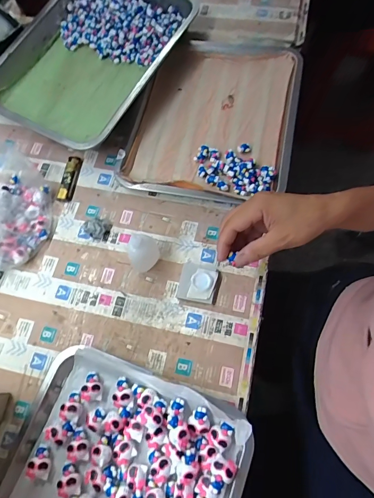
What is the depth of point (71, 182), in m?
0.557
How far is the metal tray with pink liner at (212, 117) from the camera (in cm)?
57.4
